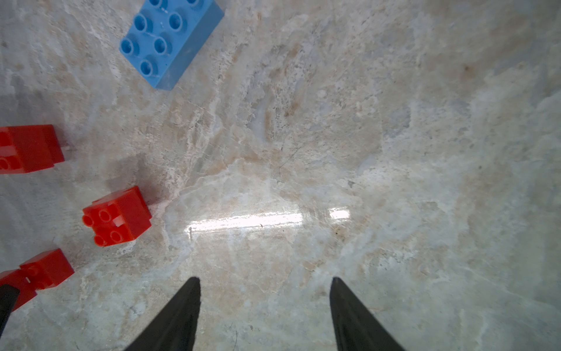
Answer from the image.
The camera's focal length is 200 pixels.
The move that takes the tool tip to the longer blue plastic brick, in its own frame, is 2 inches to the left, 4 inches up and 3 inches forward.
